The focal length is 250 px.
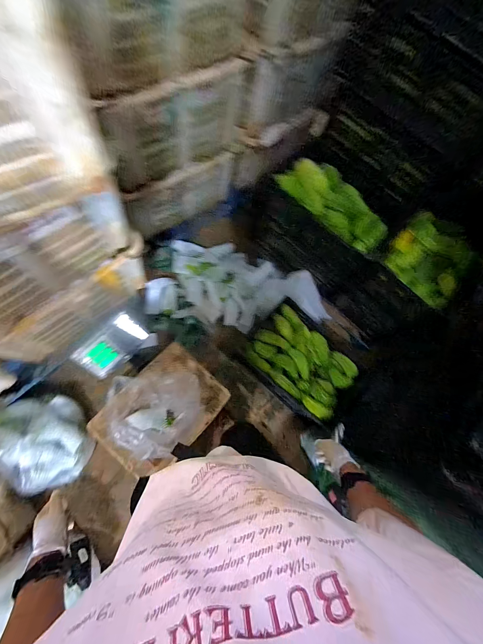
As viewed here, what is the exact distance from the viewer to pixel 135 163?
0.955 m

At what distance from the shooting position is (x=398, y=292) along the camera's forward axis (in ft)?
3.629

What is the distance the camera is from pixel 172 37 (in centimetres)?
70.5

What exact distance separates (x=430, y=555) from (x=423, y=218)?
1236 millimetres

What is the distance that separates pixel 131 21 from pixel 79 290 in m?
0.777

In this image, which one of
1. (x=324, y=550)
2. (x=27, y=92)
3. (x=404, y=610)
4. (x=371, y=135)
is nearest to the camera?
(x=404, y=610)

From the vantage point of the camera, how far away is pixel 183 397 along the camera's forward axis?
1162 mm

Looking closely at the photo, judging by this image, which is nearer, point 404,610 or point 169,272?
point 404,610

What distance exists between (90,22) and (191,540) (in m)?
1.044

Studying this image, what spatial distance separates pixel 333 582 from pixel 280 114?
5.062 feet

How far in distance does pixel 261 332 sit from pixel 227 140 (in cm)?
95.0

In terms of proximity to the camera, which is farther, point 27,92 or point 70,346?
point 70,346

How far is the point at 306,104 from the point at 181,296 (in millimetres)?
1133

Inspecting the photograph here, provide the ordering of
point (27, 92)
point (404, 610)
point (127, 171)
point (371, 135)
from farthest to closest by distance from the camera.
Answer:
point (371, 135)
point (127, 171)
point (27, 92)
point (404, 610)

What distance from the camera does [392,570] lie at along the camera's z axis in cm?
19.4

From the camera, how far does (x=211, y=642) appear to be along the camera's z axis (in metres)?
0.162

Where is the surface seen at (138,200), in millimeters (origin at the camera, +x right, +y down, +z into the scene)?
(-451, -531, 1072)

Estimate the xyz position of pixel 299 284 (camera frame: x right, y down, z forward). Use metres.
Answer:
(0.318, -0.204, 1.350)

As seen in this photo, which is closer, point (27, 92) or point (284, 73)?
point (27, 92)

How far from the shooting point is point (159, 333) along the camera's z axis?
135.8 cm

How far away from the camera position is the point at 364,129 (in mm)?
1104

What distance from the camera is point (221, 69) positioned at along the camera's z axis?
884 millimetres

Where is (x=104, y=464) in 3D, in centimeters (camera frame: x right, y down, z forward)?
(-64.6, 67.2, 115.7)
